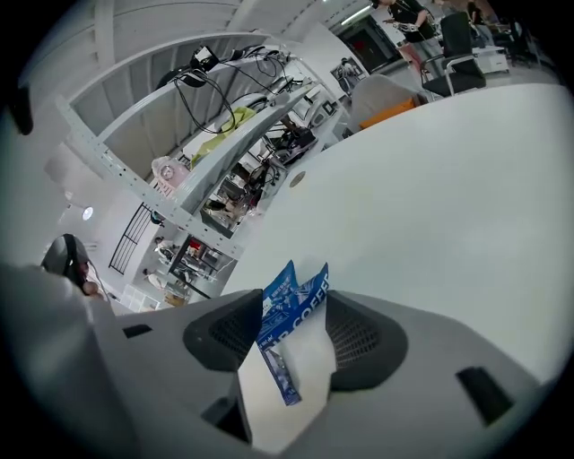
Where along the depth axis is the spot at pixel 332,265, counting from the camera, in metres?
0.143 m
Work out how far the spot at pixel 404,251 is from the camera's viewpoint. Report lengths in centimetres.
9.5 cm
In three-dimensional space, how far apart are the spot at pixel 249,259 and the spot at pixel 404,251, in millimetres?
303 mm
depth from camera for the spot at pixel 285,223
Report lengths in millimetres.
278 mm
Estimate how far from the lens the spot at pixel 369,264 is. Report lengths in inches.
4.5 in
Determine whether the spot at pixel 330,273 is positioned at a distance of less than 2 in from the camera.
No
